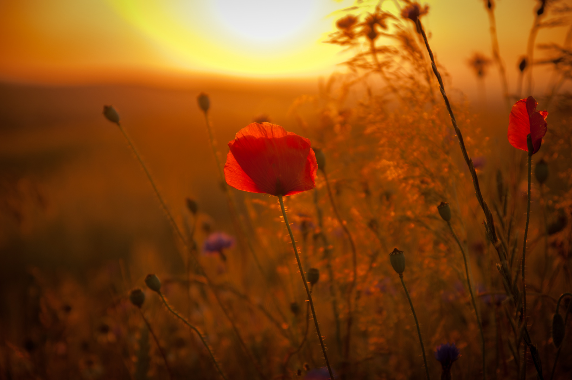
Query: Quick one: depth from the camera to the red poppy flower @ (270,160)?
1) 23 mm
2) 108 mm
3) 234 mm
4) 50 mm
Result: 3) 234 mm
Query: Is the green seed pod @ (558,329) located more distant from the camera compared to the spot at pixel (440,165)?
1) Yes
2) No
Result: 2) No
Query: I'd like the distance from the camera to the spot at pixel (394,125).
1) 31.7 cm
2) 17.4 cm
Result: 1) 31.7 cm
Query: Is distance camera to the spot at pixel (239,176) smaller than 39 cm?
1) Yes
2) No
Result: 1) Yes
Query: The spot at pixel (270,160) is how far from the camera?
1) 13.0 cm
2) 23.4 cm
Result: 2) 23.4 cm
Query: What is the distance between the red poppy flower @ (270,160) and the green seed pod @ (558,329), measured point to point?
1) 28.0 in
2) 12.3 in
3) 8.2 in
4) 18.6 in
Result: 3) 8.2 in
